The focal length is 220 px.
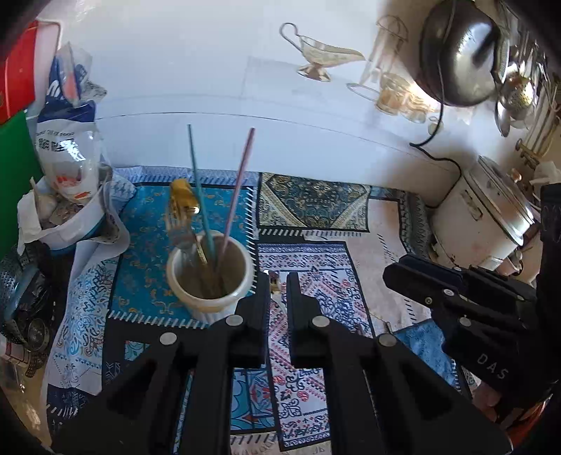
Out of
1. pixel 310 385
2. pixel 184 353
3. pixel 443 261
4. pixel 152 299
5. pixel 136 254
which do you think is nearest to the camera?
pixel 184 353

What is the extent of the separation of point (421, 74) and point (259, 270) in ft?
1.417

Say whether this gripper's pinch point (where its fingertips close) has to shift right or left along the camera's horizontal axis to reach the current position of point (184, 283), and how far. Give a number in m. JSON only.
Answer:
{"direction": "left", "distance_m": 0.104}

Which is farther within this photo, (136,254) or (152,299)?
(136,254)

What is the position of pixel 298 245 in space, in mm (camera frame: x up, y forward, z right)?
(-34, 376, 31)

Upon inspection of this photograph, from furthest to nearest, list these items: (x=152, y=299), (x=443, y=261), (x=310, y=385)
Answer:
1. (x=443, y=261)
2. (x=152, y=299)
3. (x=310, y=385)

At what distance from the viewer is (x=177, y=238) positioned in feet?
0.683

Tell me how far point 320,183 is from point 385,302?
0.837 ft

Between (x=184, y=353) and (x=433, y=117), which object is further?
(x=433, y=117)

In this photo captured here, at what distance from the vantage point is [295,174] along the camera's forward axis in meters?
0.398

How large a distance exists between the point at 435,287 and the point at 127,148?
44.4cm

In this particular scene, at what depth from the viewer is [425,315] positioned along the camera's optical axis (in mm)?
326

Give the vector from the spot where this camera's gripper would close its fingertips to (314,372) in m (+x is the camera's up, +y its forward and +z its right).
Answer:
(-0.162, 0.107, 0.045)

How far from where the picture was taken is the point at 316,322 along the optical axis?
77 millimetres

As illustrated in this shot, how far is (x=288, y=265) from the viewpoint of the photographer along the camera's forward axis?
0.343 m

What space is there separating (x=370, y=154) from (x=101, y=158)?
1.579ft

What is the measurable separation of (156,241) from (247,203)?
0.179m

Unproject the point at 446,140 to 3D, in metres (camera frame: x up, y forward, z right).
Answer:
(0.196, 0.355, 0.379)

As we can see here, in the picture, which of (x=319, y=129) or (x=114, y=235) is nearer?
(x=114, y=235)

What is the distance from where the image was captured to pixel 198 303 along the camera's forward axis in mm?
183

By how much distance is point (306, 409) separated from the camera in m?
0.199

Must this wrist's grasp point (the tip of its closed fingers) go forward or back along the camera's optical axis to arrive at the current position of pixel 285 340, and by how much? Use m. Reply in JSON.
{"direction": "forward", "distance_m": 0.132}

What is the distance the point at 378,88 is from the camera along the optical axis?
0.900ft

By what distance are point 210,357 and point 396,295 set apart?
1.268ft

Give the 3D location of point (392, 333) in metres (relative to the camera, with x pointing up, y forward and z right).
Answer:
(-0.181, 0.294, 0.188)

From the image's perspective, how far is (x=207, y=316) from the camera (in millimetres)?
219

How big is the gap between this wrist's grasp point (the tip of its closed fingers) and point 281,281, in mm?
197
